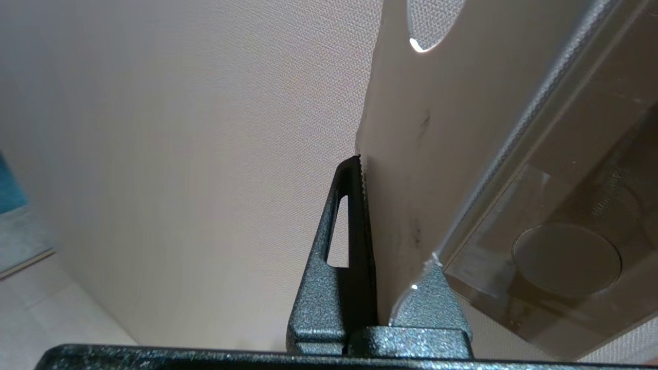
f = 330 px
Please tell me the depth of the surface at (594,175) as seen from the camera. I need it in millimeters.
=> 104 mm
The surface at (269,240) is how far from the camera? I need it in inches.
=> 10.2 in
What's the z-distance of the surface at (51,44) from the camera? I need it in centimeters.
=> 32.8 cm
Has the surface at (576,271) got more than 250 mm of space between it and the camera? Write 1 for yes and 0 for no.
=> 0
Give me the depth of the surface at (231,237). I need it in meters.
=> 0.290 m
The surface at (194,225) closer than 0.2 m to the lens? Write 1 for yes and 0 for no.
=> 0
